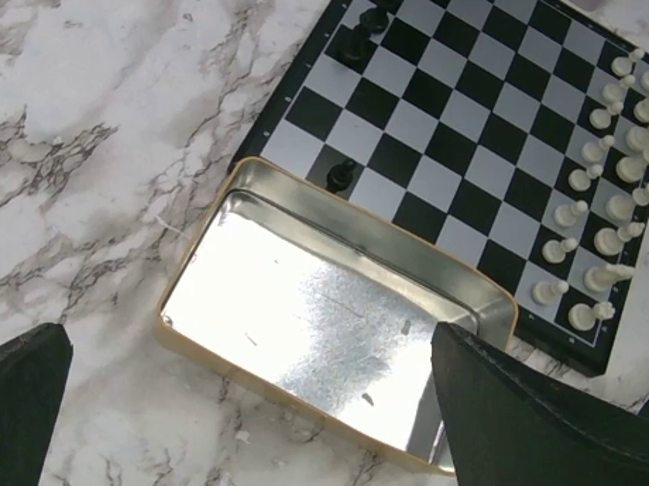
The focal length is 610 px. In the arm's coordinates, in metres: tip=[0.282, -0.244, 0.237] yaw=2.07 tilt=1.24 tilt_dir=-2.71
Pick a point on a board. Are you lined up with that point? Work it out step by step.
Board: pixel (453, 114)
Where the gripper would land if lowered vertically: (185, 426)
Error right in the image ≈ 0.180 m
Error up in the image ≈ 0.217 m
Image right, in the arm's axes = (cos(yaw), sin(yaw)) = (cos(2.07), sin(2.07)) = (-0.479, 0.878)
Image up, in the arm's axes = (-sin(yaw), cos(yaw)) = (-0.878, -0.479)
Move = error right × image right + error up × image up = 0.180 × (-0.479, 0.878) + 0.217 × (-0.878, -0.479) = (-0.277, 0.054) m
Goal = tip + move = (0.282, -0.244) + (-0.277, 0.054) = (0.005, -0.190) m
Length of the move = √((-0.277)² + 0.054²) = 0.282 m
Lined up (within 0.02 m)? 0.282 ≥ 0.02, so no
